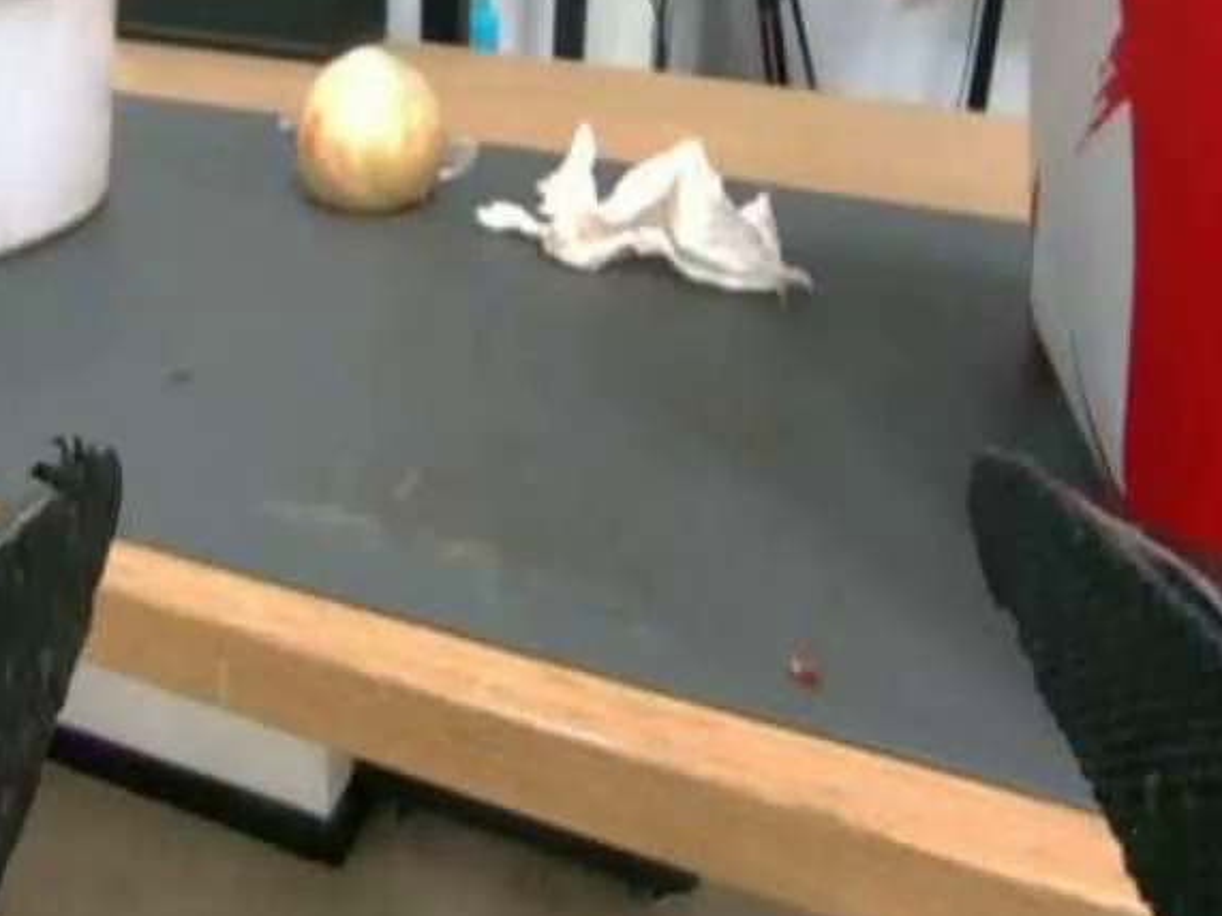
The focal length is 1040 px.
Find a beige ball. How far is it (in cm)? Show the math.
Location: (371, 131)
Endpoints: (296, 129), (446, 129)
Apparent span = 446 − 296 = 150 px
True span ≈ 7.6 cm
Depth = focal length × true span ÷ apparent span = 1040 × 7.6 ÷ 150 = 52.7 cm
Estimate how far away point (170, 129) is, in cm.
63.8
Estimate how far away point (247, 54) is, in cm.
84.4
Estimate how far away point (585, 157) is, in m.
0.495
